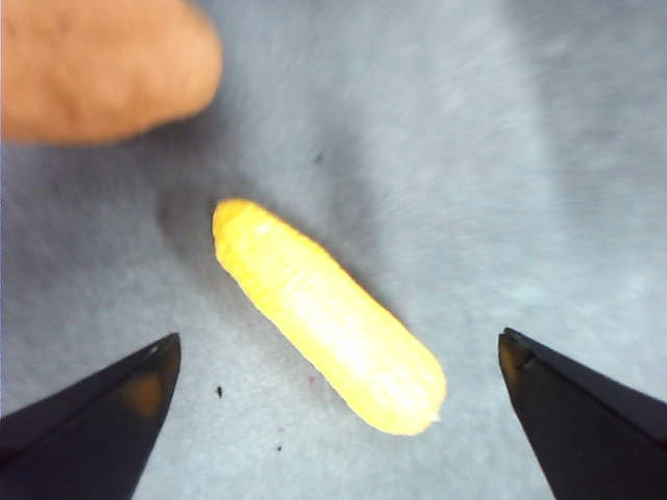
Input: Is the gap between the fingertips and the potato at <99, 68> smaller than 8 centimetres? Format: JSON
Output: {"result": false}
